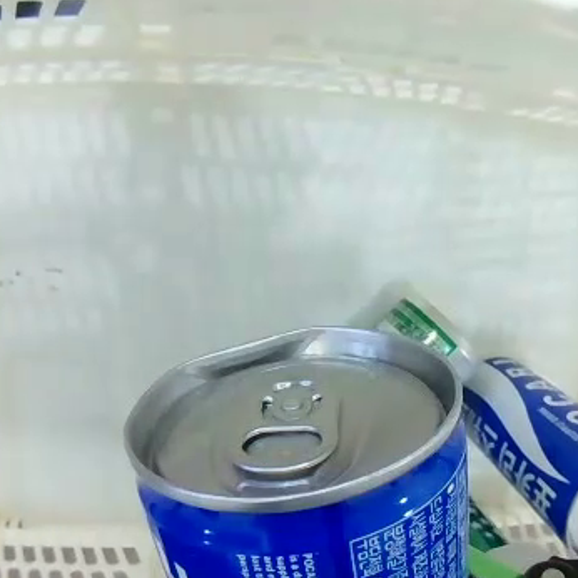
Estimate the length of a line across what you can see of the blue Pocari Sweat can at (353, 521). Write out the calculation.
Physical size: about 5.0 cm
Edges: (158, 548), (466, 507)
Size in the image = sqrt((466 - 158)^2 + (548 - 507)^2) = 311 px
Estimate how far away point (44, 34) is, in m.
0.155
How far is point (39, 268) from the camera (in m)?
0.285
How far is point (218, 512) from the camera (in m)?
0.083
